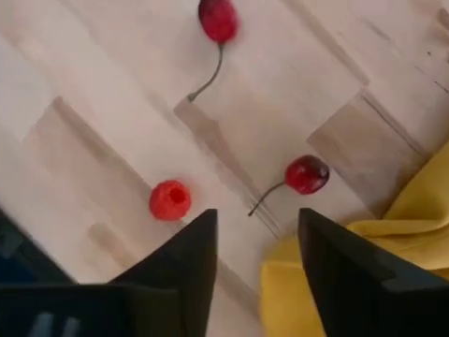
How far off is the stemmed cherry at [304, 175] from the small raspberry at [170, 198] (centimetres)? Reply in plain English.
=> The distance is about 7.2 centimetres.
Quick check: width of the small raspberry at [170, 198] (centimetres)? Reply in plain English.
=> Around 2.3 centimetres, I'd say.
